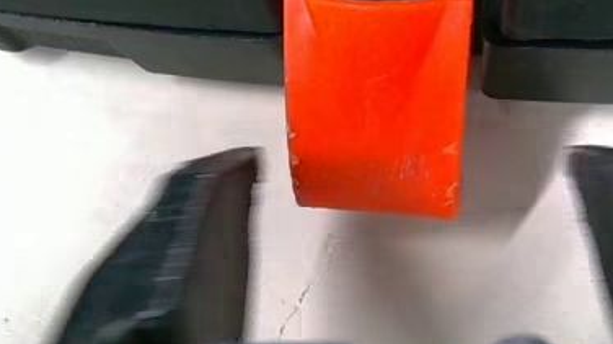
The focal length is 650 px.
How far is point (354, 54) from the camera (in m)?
0.09
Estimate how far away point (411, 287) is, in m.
0.12
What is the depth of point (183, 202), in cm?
7.8
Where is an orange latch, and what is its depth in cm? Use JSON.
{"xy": [377, 98], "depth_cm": 8.9}
